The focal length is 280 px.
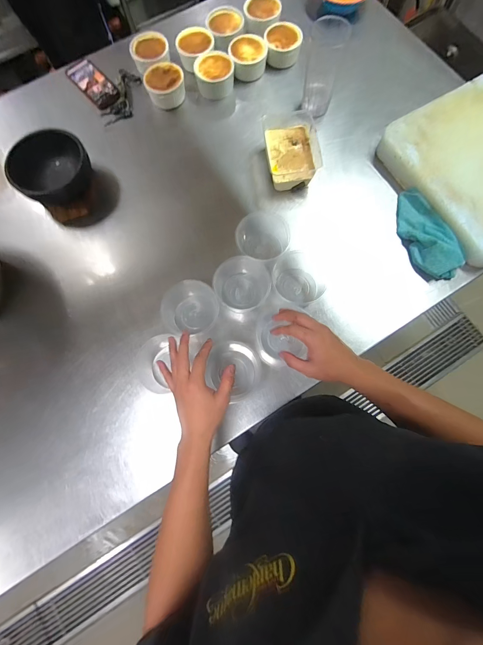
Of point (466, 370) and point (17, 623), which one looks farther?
point (466, 370)

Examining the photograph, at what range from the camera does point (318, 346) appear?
1.391 ft

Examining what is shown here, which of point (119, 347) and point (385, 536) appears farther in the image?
point (119, 347)

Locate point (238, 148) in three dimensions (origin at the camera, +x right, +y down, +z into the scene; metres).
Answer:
(-0.008, -0.454, 0.744)

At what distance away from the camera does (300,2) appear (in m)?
0.832

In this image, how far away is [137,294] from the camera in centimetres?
64.8

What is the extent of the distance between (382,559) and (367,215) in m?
1.288

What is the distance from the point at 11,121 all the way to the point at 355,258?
1.348 meters

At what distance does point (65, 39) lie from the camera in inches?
40.48

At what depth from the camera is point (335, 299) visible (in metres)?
1.569

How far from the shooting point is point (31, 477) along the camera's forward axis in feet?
1.856

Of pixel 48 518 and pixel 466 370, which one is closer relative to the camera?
pixel 48 518

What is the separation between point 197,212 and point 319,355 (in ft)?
1.535

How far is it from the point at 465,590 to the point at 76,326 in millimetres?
707

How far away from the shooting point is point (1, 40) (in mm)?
1435

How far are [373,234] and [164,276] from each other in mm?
1008

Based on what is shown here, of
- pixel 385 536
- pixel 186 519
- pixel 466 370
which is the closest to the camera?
pixel 385 536

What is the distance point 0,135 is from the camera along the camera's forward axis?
0.765 m

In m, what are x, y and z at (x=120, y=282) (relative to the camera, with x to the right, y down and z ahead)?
(-0.275, -0.091, 0.651)

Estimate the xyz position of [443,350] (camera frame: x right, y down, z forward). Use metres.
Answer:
(1.076, 0.150, 1.517)

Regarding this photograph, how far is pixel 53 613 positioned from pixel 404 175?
2033mm

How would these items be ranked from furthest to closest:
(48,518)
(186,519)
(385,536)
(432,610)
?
(48,518)
(186,519)
(385,536)
(432,610)

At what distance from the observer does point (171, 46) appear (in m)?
0.776
